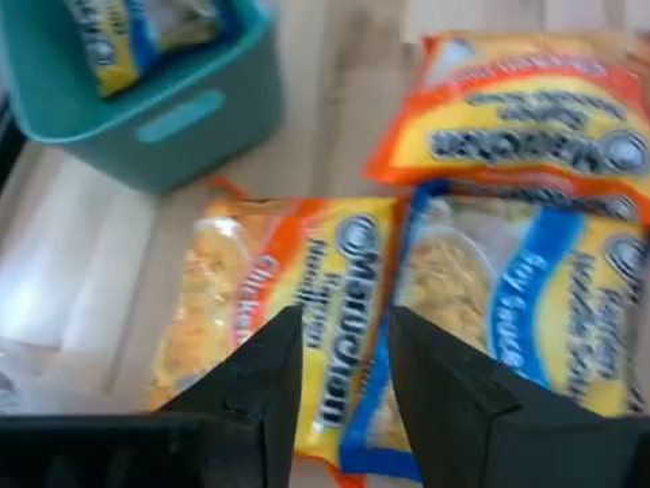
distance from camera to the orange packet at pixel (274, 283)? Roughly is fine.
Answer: 21 cm
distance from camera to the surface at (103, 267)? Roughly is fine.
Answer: 27 cm
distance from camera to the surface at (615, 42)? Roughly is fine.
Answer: 22 cm
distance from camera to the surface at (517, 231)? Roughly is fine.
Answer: 21 cm
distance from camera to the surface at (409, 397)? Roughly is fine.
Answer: 9 cm
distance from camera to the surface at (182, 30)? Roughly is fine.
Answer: 30 cm
